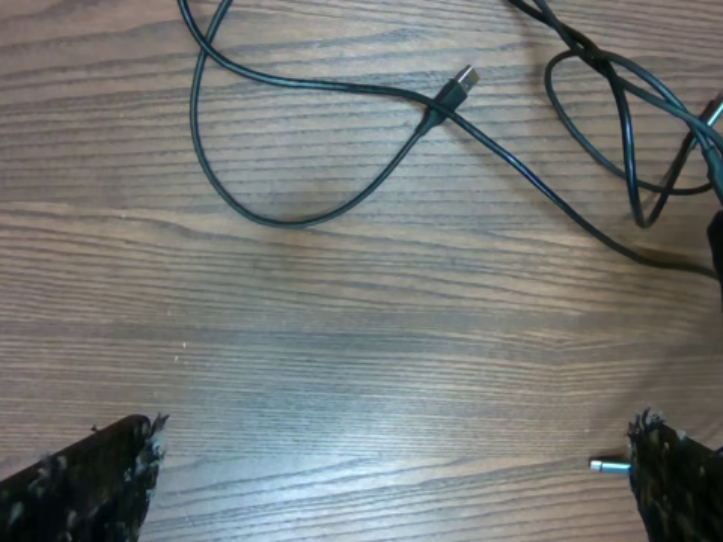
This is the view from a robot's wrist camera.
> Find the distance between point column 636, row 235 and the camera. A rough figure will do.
Point column 636, row 235 sits about 13in away.
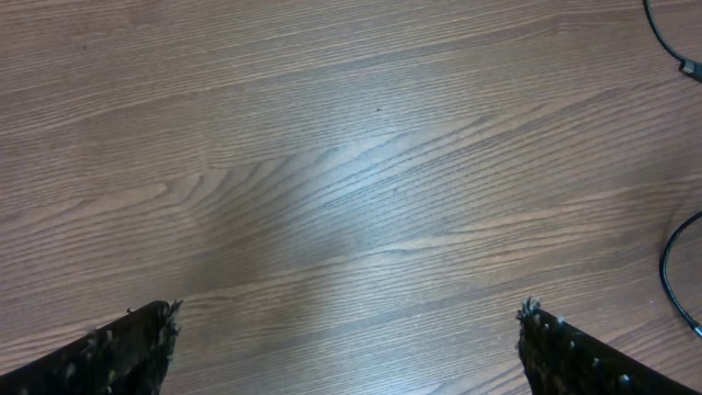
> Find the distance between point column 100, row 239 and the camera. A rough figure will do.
Point column 100, row 239 sits about 15in away.
